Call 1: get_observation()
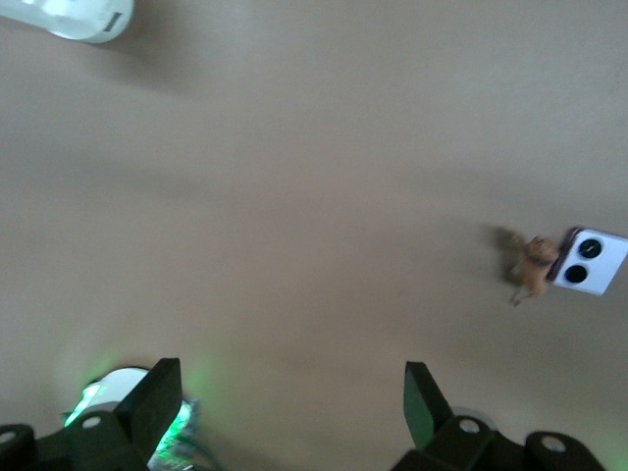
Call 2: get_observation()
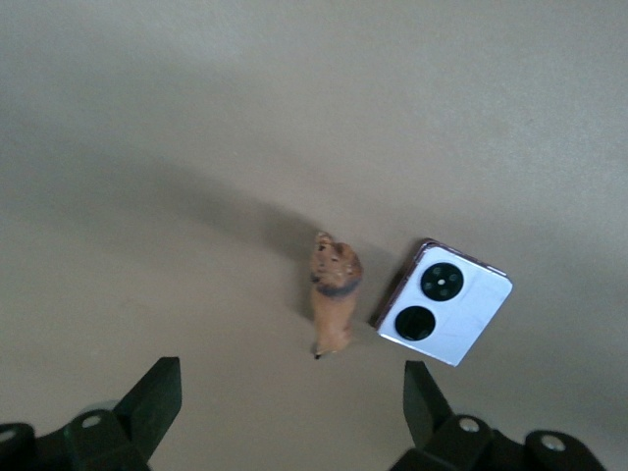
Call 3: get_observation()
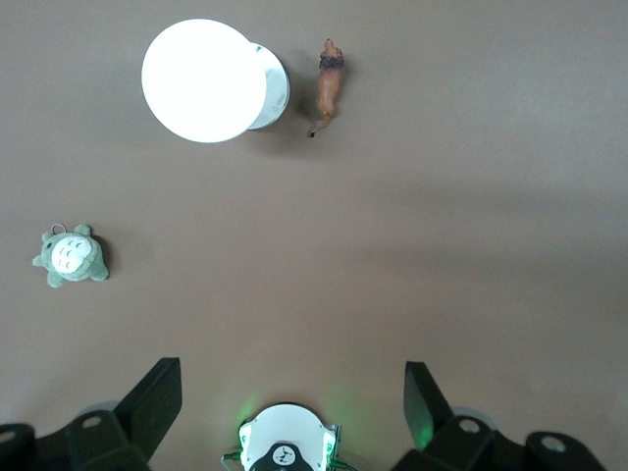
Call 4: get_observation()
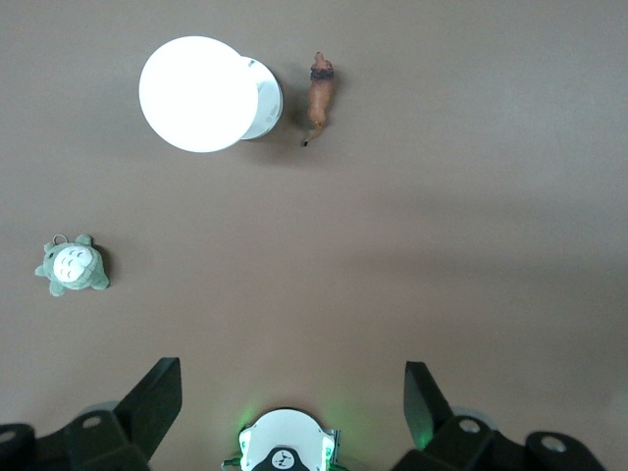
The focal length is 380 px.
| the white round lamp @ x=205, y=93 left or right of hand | left |
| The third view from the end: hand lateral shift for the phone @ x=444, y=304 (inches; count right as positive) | +4 |
